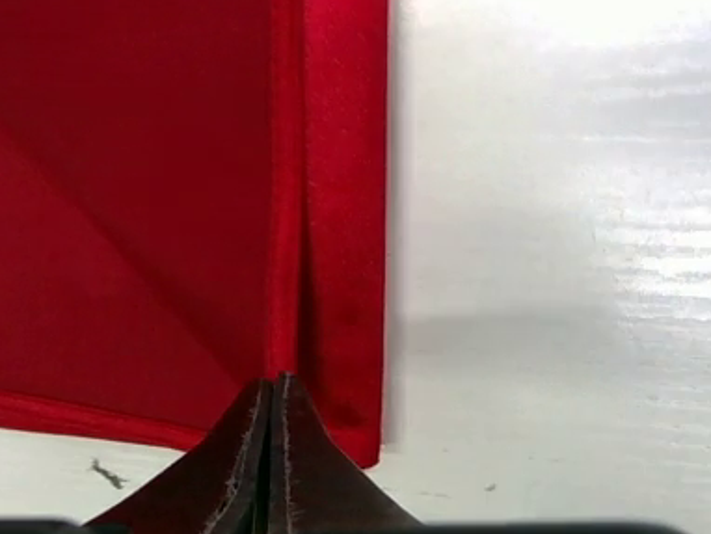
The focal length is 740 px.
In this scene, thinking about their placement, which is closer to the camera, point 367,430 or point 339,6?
point 339,6

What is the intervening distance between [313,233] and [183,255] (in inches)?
1.41

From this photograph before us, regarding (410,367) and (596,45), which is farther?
(410,367)

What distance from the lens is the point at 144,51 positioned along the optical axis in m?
0.17

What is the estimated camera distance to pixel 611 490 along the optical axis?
0.623 feet

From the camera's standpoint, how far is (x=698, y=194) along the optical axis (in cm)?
16.7

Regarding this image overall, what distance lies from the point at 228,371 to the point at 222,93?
0.07 metres

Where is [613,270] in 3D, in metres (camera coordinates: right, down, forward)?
(0.059, 0.001, 0.174)

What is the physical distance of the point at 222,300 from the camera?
18.8 centimetres

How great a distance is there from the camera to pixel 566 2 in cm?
16.0

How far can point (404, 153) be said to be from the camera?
0.17 metres

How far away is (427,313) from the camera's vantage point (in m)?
0.18

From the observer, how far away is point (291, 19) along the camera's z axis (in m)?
0.17

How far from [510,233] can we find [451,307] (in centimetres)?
2.3

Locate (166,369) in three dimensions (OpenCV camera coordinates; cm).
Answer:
(-5.2, 2.8, 19.8)

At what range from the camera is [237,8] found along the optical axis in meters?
0.17

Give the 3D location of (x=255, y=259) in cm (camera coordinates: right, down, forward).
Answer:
(-2.5, -0.2, 18.3)

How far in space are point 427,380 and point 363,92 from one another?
0.242 feet

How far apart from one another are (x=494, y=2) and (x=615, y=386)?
94 mm

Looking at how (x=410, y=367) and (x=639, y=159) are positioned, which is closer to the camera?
(x=639, y=159)

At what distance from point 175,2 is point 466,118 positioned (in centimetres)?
7.2
